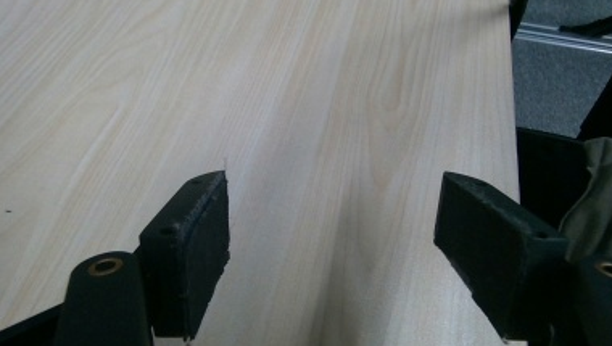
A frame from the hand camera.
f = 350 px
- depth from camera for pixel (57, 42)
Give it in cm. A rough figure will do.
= 24
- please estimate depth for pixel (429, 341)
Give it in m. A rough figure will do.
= 0.14
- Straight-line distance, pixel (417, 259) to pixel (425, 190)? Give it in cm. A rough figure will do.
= 4
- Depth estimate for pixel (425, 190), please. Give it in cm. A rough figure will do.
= 18
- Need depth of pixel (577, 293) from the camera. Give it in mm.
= 62
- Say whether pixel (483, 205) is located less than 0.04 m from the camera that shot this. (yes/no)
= no
